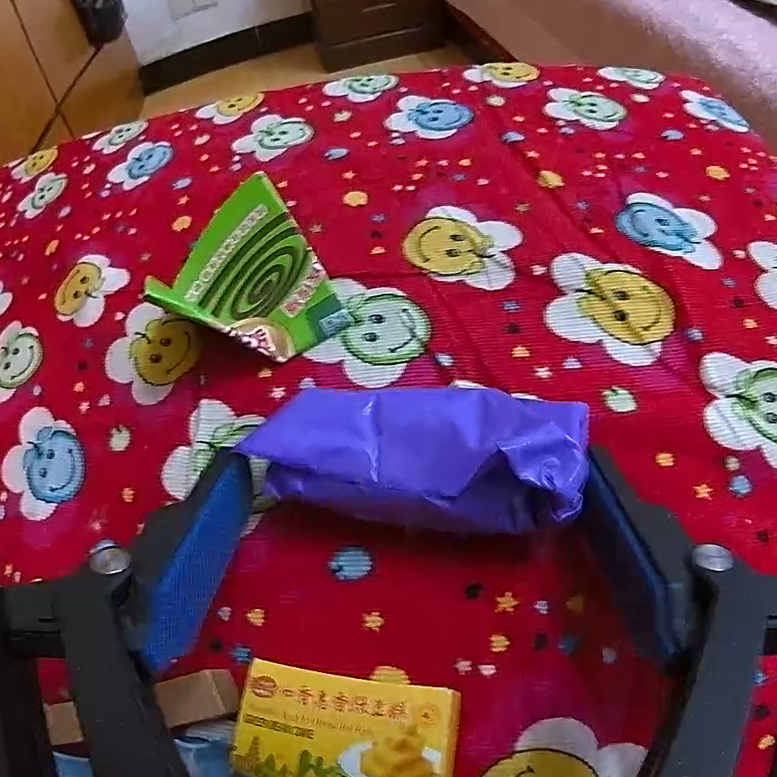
Robot gripper fingers open to 2.7 inches: is the purple plastic wrapper at (481, 461) narrow enough to fit between them? True or false?
Answer: True.
In the frame, is the purple plastic wrapper at (481, 461) to the right or to the left of the small yellow box at (355, 741)?
Answer: Right.
For moving the small yellow box at (355, 741) to the purple plastic wrapper at (481, 461), state the direction in the image: up or down.
Answer: Up.
